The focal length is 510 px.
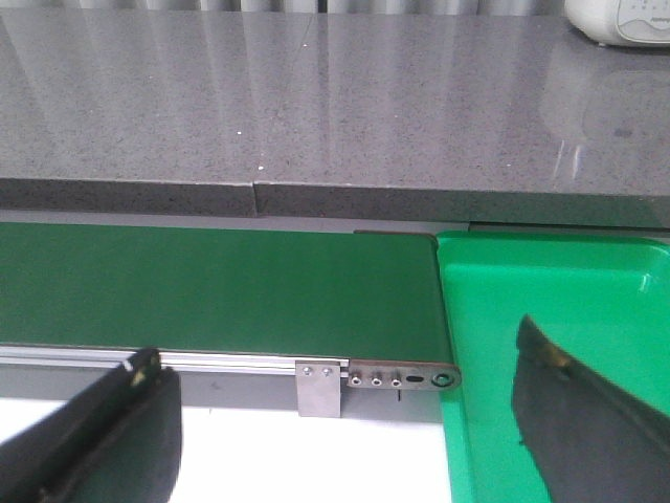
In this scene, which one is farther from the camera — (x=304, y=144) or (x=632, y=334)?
(x=304, y=144)

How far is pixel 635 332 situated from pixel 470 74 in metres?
0.432

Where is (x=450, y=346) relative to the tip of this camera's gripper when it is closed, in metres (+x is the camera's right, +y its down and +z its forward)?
(0.087, 0.049, 0.275)

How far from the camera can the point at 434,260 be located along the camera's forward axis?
0.467m

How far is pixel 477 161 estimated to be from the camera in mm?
554

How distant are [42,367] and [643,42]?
3.003 ft

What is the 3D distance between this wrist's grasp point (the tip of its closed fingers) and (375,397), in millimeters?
336

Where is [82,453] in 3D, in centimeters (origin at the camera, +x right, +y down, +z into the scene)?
(-3.8, 3.2, 7.8)

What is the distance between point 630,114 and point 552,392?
673 millimetres

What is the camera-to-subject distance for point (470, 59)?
815mm

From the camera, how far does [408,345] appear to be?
38.8cm

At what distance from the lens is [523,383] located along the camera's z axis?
0.359 ft

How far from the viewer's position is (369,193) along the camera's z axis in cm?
52.1

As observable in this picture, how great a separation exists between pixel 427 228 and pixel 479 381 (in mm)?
170

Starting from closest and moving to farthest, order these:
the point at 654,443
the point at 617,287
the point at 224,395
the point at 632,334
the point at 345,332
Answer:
the point at 654,443
the point at 345,332
the point at 224,395
the point at 632,334
the point at 617,287

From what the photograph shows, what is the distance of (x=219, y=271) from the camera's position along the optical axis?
45.1 cm

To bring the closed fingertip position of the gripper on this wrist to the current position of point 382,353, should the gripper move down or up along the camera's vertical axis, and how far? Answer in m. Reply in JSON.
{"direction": "down", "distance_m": 0.053}

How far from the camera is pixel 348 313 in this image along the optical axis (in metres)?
0.413

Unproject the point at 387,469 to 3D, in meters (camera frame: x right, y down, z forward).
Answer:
(0.042, 0.172, 0.387)

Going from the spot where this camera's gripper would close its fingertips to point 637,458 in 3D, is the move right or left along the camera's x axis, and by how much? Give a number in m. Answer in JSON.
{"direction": "right", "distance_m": 0.039}

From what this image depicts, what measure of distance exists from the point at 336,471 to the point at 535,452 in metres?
0.313

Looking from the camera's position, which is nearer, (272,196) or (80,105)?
(272,196)

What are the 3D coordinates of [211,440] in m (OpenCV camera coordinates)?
(-0.094, 0.158, 0.407)

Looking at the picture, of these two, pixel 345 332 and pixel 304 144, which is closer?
pixel 345 332

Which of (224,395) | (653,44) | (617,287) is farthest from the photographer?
(653,44)

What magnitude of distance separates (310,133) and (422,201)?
0.169m

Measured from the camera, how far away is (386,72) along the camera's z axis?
0.767 metres
